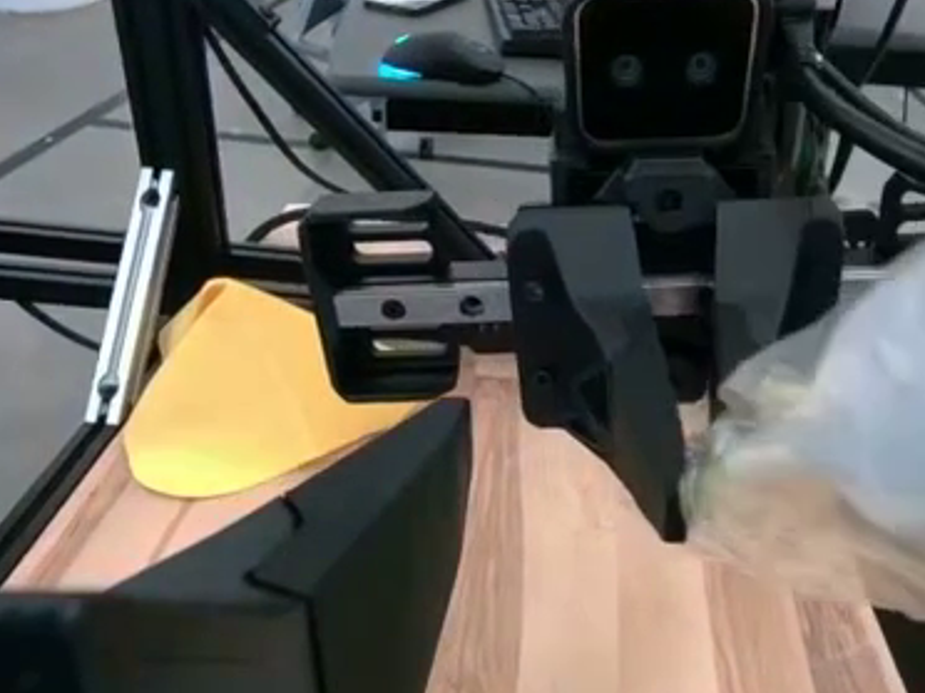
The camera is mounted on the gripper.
[request] Would the yellow cloth-like cone remain out ahead of the end effector after it moves 420 mm forward? Write 1 for yes and 0 for no.
[reply] 0
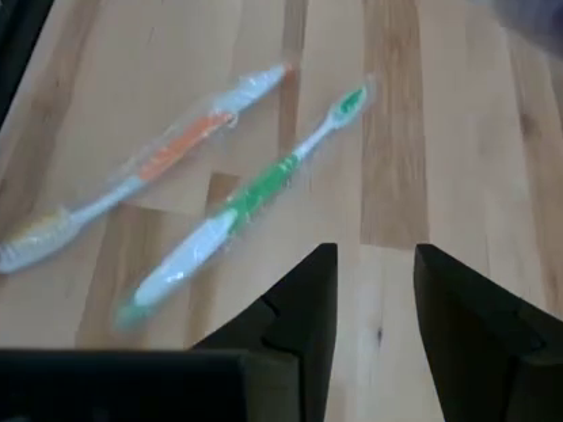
[request] Would the toothbrush seen at (38, 240) remain out ahead of the end effector after it moves 100 mm forward? Write 1 for yes and 0 for no.
[reply] 0
